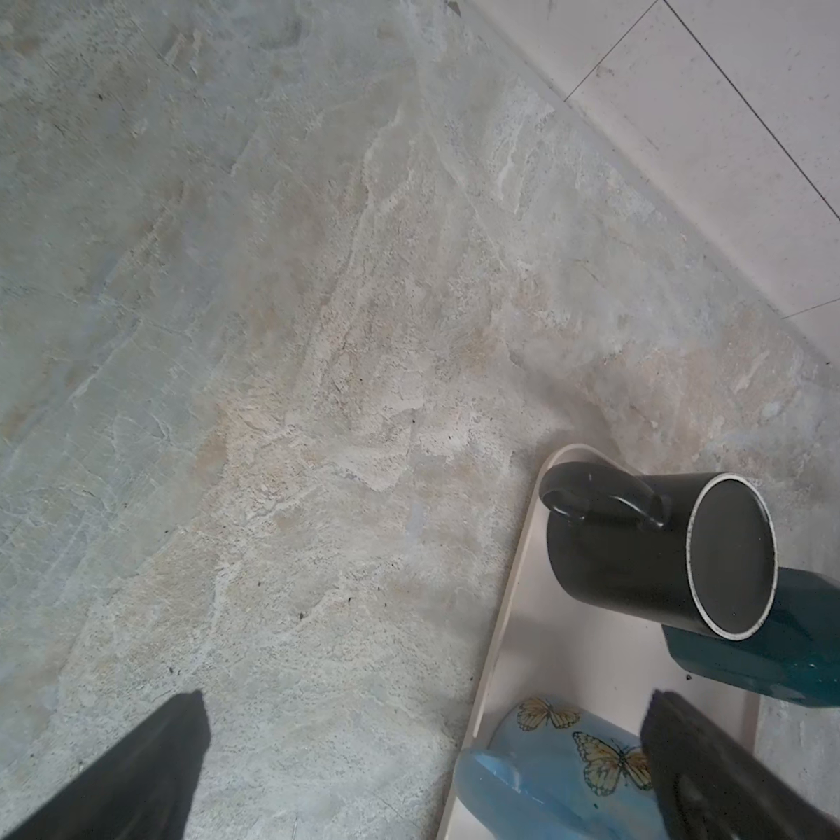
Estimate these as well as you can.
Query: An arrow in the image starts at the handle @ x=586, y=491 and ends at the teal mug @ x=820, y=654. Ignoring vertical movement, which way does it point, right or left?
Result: Right
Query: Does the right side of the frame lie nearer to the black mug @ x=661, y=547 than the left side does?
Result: Yes
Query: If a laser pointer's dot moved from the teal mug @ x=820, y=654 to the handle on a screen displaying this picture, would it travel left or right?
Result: Left
